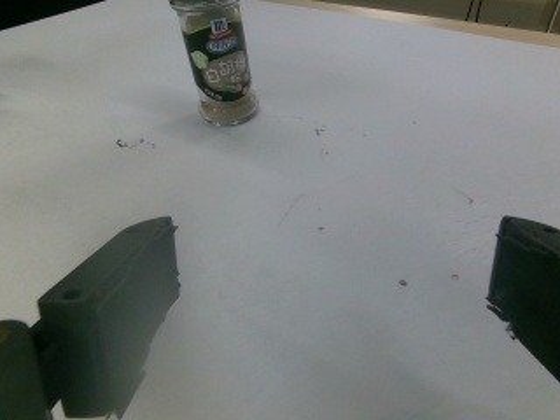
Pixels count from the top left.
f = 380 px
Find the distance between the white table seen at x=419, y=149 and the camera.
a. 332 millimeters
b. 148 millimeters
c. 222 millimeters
c
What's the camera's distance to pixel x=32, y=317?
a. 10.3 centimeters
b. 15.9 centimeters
b
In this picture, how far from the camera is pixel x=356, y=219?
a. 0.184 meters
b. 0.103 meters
a
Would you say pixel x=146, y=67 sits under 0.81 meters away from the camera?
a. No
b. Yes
b
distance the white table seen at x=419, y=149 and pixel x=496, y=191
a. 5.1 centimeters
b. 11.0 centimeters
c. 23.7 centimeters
a
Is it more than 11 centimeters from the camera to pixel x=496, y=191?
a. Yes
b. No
a
